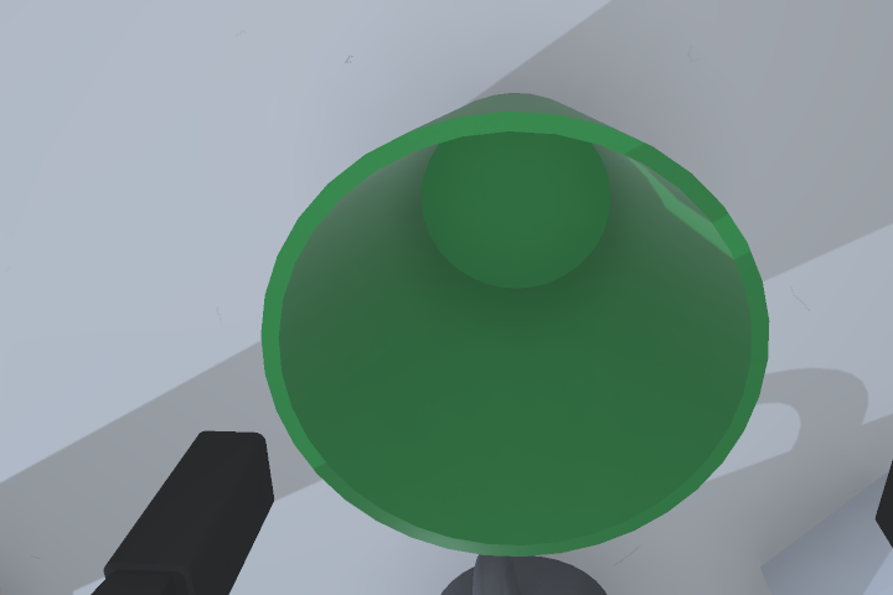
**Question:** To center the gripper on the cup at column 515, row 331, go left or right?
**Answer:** Left

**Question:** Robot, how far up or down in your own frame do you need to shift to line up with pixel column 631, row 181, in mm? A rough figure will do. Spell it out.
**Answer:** Up: twenty-four millimetres

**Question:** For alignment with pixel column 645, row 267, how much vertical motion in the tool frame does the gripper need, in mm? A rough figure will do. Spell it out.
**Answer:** Up: three millimetres

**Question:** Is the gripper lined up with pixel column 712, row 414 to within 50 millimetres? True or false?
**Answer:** True

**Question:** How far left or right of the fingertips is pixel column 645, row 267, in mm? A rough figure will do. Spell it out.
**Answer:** Right: twenty-one millimetres

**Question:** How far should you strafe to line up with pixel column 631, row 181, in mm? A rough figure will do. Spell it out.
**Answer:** Right: seventeen millimetres

